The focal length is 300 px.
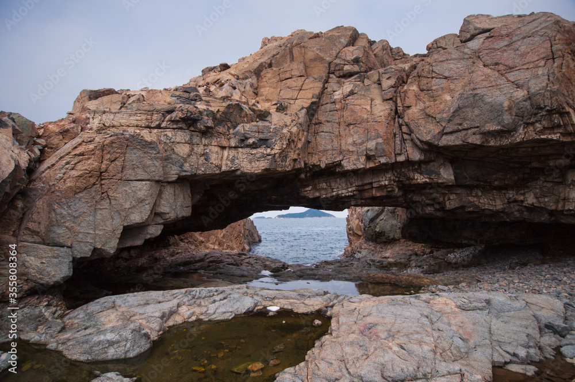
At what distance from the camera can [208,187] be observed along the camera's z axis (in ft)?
55.0

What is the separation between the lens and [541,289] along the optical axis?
41.2ft

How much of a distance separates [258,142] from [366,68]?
8220 millimetres

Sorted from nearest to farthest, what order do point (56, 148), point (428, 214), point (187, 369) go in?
point (187, 369) → point (56, 148) → point (428, 214)

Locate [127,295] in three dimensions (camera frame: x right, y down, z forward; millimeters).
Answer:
(-6073, 3979, 11273)

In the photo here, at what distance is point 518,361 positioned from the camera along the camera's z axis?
25.3ft

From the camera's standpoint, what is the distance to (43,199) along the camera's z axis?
1084 cm

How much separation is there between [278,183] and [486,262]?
49.6 feet

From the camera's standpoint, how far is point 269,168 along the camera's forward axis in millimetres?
14992

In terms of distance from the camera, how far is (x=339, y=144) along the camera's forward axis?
16594mm

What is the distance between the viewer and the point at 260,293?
12.4 meters

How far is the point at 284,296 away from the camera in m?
12.1

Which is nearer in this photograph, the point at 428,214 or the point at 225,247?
the point at 428,214

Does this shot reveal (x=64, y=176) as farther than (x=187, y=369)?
Yes

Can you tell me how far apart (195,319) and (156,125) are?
8487 millimetres

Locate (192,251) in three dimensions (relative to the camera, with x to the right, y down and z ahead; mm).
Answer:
(-9183, 5854, 28688)

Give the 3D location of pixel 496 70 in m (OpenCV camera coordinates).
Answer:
(9.79, -5.64, 13.92)

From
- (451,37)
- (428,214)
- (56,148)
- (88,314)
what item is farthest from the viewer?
(428,214)

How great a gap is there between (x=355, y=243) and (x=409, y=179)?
22.3 metres

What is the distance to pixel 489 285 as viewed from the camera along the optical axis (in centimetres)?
1415

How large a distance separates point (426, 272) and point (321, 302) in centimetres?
1266

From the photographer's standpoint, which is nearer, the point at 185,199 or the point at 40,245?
the point at 40,245

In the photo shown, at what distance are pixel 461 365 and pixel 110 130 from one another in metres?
14.9
